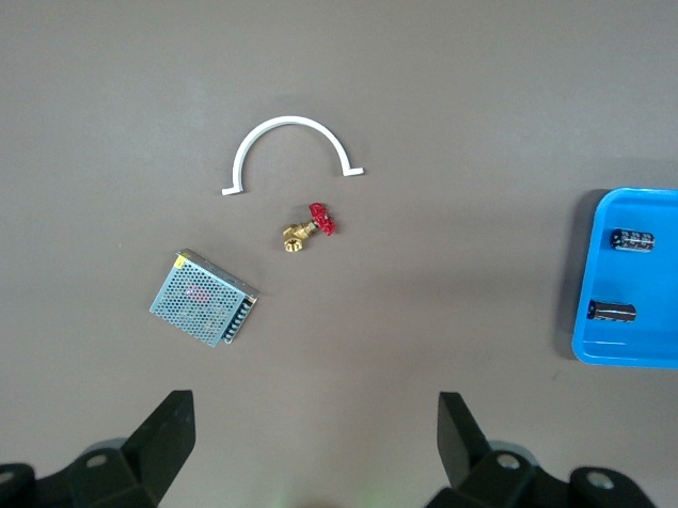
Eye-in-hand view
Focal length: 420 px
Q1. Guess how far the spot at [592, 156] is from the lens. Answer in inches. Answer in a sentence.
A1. The camera is separated from the spot at [592, 156] by 23.1 inches.

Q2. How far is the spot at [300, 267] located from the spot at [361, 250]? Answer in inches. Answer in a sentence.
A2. Taking depth into account, the spot at [300, 267] and the spot at [361, 250] are 3.7 inches apart.

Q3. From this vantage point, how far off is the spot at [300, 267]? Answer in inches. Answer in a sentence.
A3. The range from the camera to the spot at [300, 267] is 24.5 inches.

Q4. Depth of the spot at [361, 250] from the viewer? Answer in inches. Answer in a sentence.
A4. The distance between the lens and the spot at [361, 250] is 24.3 inches.

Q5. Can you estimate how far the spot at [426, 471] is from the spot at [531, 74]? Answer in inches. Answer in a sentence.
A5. The vector from the spot at [531, 74] to the spot at [426, 471] has a length of 25.0 inches.

